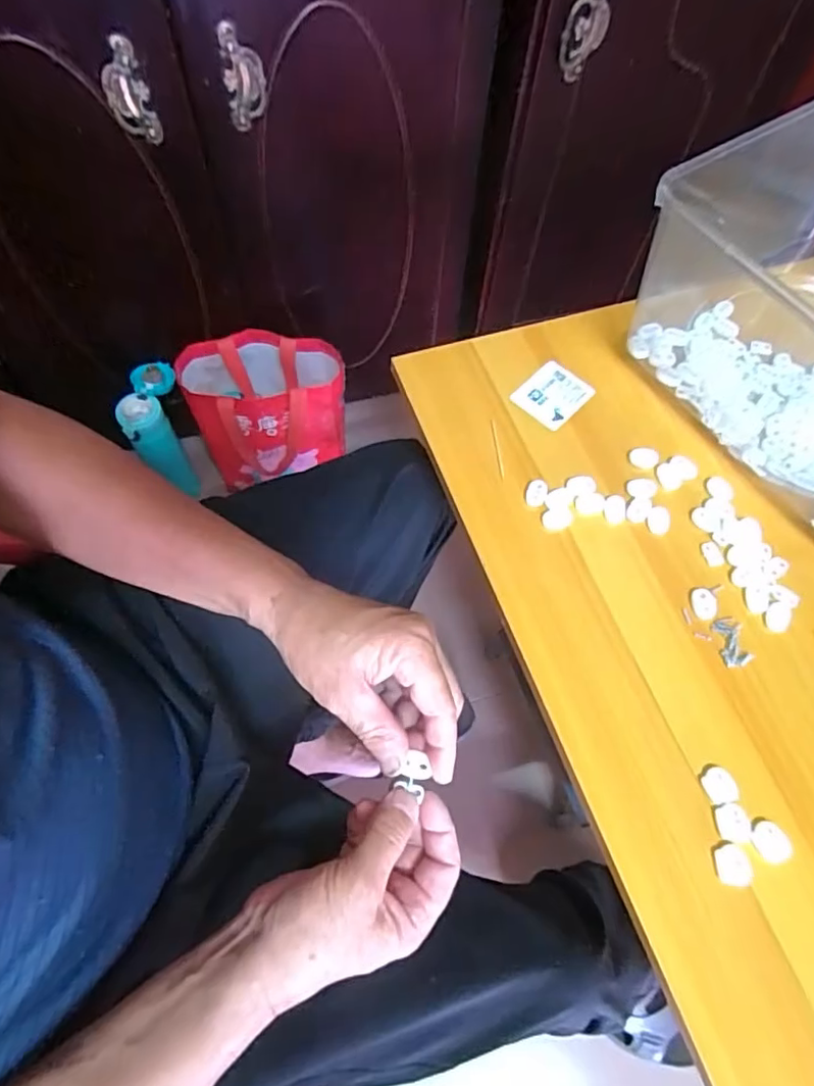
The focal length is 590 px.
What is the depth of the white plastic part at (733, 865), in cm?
36.3
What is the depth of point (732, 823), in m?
0.371
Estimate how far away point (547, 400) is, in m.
0.504
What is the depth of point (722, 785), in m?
0.381
